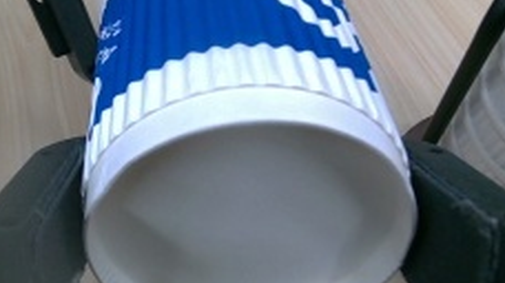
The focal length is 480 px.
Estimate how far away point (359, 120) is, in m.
0.071
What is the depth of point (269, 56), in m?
0.073
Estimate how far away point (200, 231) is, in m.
0.081
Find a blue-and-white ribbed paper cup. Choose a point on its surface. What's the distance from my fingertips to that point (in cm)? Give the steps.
Where the fingertips would meet: at (231, 168), depth ≈ 11.2 cm
Blue-and-white ribbed paper cup: at (251, 211), depth ≈ 7.9 cm
Ahead = object depth − fingertip depth = 7.9 − 11.2 = -3.3 cm
Right of the fingertips ≈ 0.1 cm
Down from the fingertips ≈ 0.5 cm
Total distance = √(ahead² + right² + down²) = √((-3.3)² + 0.1² + 0.5²) = 3.3 cm
